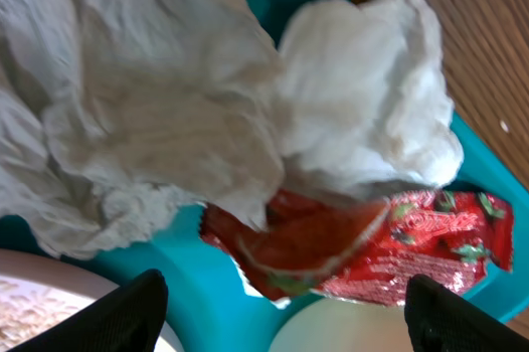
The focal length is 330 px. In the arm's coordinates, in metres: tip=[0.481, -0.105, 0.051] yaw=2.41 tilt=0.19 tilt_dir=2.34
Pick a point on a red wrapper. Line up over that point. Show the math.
Red wrapper: at (339, 252)
Where the gripper would land: (277, 259)
Error right in the image ≈ 0.022 m
Error up in the image ≈ -0.002 m
Image right, in the arm's axes = (cos(yaw), sin(yaw)) = (cos(2.41), sin(2.41)) = (-0.744, 0.668)
Image up, in the arm's axes = (-sin(yaw), cos(yaw)) = (-0.668, -0.744)
Move = error right * image right + error up * image up = 0.022 * (-0.744, 0.668) + (-0.002) * (-0.668, -0.744) = (-0.015, 0.016) m
Goal = tip + move = (0.481, -0.105) + (-0.015, 0.016) = (0.466, -0.089) m
Distance to move = sqrt((-0.015)^2 + 0.016^2) = 0.022 m
Lined up already (within 0.02 m)? 0.022 >= 0.02, so no
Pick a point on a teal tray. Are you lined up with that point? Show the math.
Teal tray: at (222, 321)
Where the gripper would land: (277, 259)
Error right in the image ≈ -0.022 m
Error up in the image ≈ -0.075 m
Image right, in the arm's axes = (cos(yaw), sin(yaw)) = (cos(2.41), sin(2.41)) = (-0.744, 0.668)
Image up, in the arm's axes = (-sin(yaw), cos(yaw)) = (-0.668, -0.744)
Move = error right * image right + error up * image up = -0.022 * (-0.744, 0.668) + (-0.075) * (-0.668, -0.744) = (0.066, 0.041) m
Goal = tip + move = (0.481, -0.105) + (0.066, 0.041) = (0.547, -0.064) m
Distance to move = sqrt(0.066^2 + 0.041^2) = 0.078 m
Lined up (within 0.02 m)? 0.078 >= 0.02, so no
